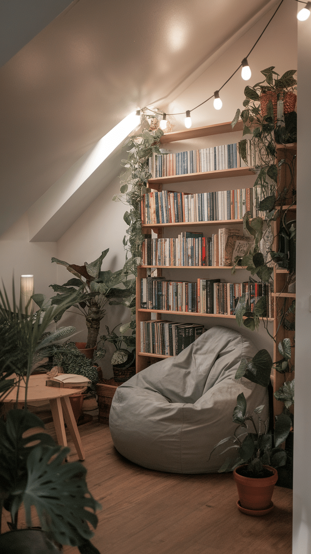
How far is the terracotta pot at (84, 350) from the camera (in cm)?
427.3
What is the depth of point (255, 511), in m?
2.49
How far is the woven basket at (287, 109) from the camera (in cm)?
299.6
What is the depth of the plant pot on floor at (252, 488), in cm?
249.4
